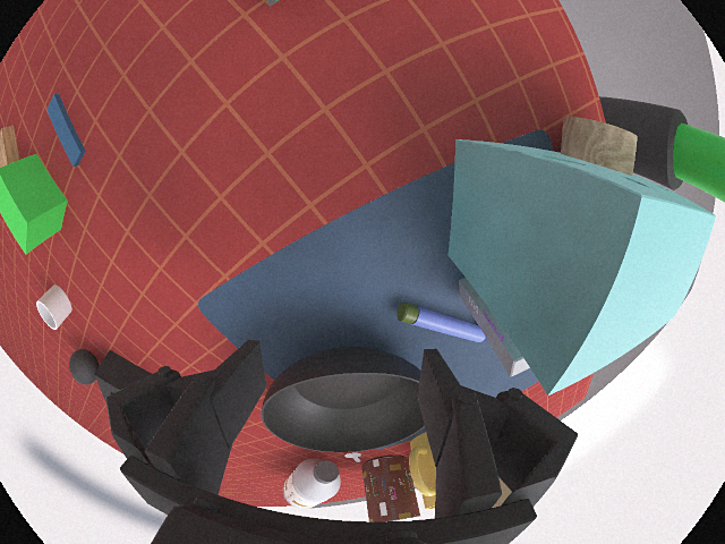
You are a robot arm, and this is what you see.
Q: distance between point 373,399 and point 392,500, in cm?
Approximately 20 cm.
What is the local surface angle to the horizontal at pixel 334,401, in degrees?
Approximately 0 deg.
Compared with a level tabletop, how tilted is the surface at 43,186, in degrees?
Approximately 90 deg.
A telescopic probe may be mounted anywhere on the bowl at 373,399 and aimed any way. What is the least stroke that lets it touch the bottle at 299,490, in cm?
Approximately 10 cm.
